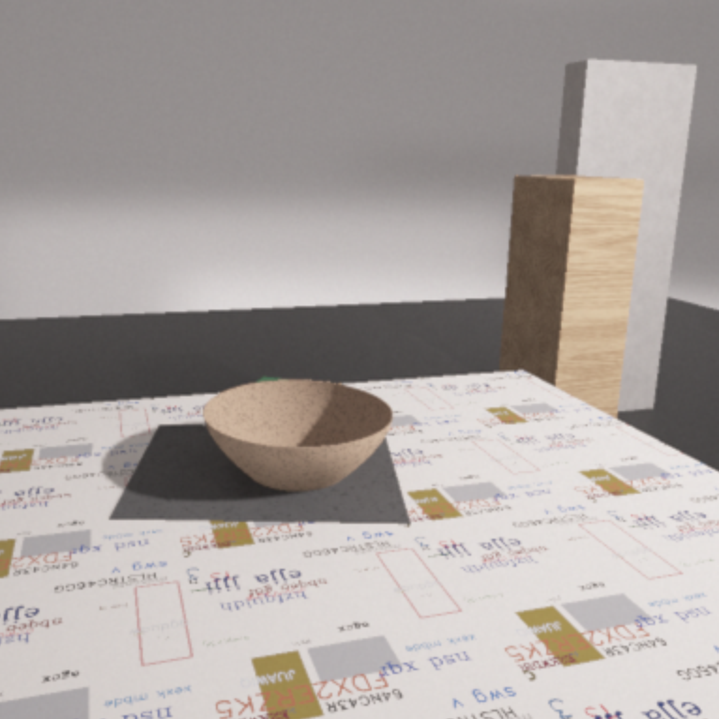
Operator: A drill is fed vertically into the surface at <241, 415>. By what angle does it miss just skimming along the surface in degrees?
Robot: 35
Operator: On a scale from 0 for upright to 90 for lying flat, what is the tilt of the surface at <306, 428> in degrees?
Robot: 42
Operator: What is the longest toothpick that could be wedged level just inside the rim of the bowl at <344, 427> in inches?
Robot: 8.9
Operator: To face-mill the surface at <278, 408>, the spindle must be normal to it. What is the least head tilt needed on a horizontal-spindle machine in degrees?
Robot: 35
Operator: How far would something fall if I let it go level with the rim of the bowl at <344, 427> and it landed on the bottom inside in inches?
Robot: 2.9
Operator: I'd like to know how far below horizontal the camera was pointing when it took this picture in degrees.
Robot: 16
